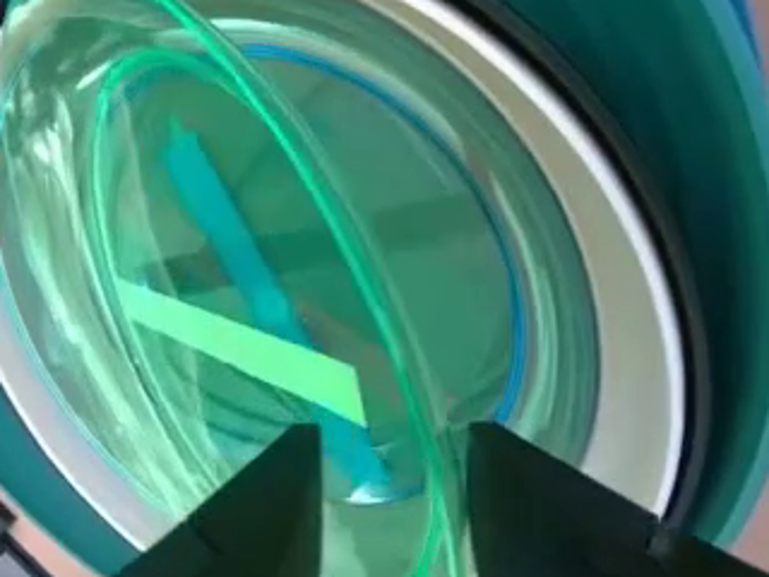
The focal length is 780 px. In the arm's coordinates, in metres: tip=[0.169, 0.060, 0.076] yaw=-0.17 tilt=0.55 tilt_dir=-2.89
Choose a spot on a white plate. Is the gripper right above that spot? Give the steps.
White plate: pixel (638, 402)
Spot straight below the gripper: (505, 292)
Offset right in the image ≈ 0.027 m
Offset up in the image ≈ -0.010 m
Image right, in the arm's axes = (cos(yaw), sin(yaw)) = (cos(-0.17), sin(-0.17)) = (0.986, -0.169)
Image up, in the arm's axes = (-sin(yaw), cos(yaw)) = (0.169, 0.986)
Move = offset right * image right + offset up * image up = 0.027 * (0.986, -0.169) + (-0.010) * (0.169, 0.986) = (0.025, -0.014) m
Target = tip + move = (0.169, 0.060) + (0.025, -0.014) = (0.194, 0.046) m
Length of the move = sqrt(0.025^2 + (-0.014)^2) = 0.029 m
Lined up (within 0.02 m)? 0.029 >= 0.02, so no
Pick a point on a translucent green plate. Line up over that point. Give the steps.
Translucent green plate: pixel (217, 294)
Spot straight below the gripper: (505, 292)
Offset right in the image ≈ -0.062 m
Offset up in the image ≈ -0.016 m
Image right, in the arm's axes = (cos(yaw), sin(yaw)) = (cos(-0.17), sin(-0.17)) = (0.986, -0.169)
Image up, in the arm's axes = (-sin(yaw), cos(yaw)) = (0.169, 0.986)
Move = offset right * image right + offset up * image up = -0.062 * (0.986, -0.169) + (-0.016) * (0.169, 0.986) = (-0.064, -0.005) m
Target = tip + move = (0.169, 0.060) + (-0.064, -0.005) = (0.105, 0.055) m
Length of the move = sqrt((-0.064)^2 + (-0.005)^2) = 0.064 m
Lined up already (within 0.02 m)? 0.064 >= 0.02, so no
